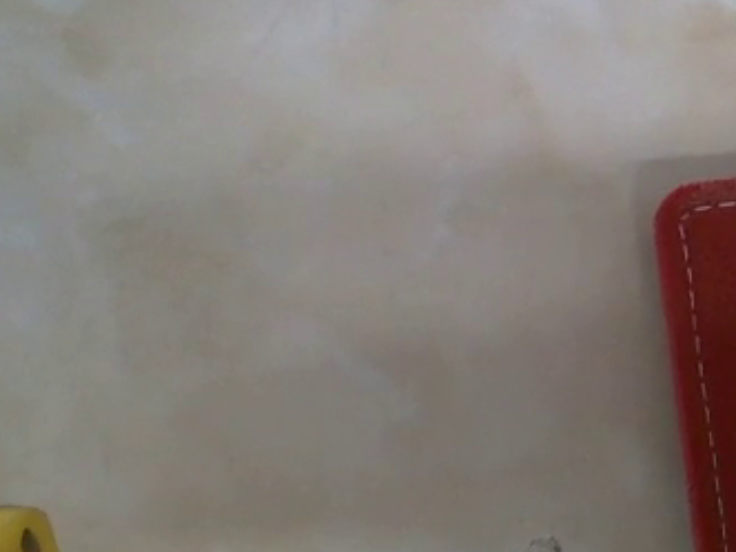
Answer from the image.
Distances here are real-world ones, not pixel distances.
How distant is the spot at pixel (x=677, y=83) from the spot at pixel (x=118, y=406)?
~89 mm

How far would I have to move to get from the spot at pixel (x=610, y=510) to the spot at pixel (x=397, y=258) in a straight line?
About 44 mm apart.

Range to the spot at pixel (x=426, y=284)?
Depth: 118 mm.

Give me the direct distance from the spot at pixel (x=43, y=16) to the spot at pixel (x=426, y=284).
Best guess: 65 mm.

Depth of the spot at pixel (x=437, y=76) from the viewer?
Around 115 mm.

